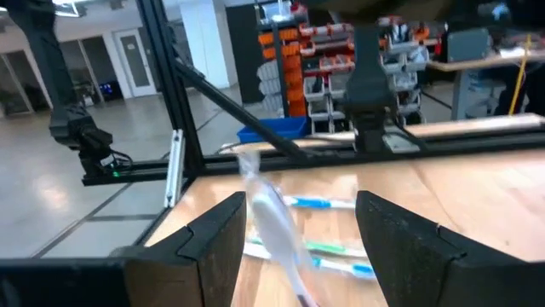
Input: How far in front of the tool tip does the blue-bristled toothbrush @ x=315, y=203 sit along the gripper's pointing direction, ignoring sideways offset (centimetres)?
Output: Approx. 27 cm.
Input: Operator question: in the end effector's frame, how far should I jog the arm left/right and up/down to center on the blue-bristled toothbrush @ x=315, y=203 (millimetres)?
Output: It's 52 mm to the right and 160 mm down.
